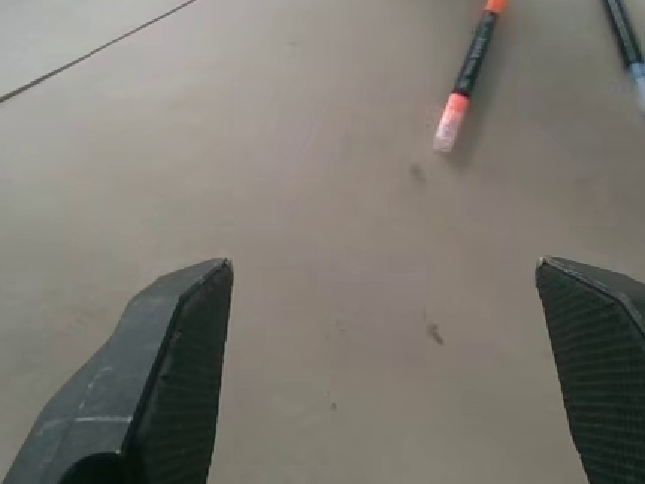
### For the point at (427,70) and the point at (30,81), whose distance to the camera is larger? Answer in a sentence.
Of the two, the point at (427,70) and the point at (30,81), the farther is the point at (427,70).

### Estimate the real-world distance between the point at (315,236) and the point at (427,70). Reply in plain English.
Straight-line distance, the point at (315,236) to the point at (427,70): 13.3 cm.

### Distance of the point at (197,133) from the lens? Answer in a sentence.
From where the picture was taken, the point at (197,133) is about 26.8 cm away.

### Could you estimate how far the point at (438,190) is from the camera? Answer in a sentence.
The range from the camera to the point at (438,190) is 27.3 cm.

### Checking: how far is the point at (314,245) from my camera right now? Answer in a sentence.
Relative to the camera, the point at (314,245) sits at a depth of 24.3 cm.

### Let me know the depth of the point at (362,182). Answer in a sentence.
Seen from the camera, the point at (362,182) lies at a depth of 26.8 cm.

### Say the depth of the point at (315,236). Answer in a sentence.
From where the picture was taken, the point at (315,236) is about 24.6 cm away.

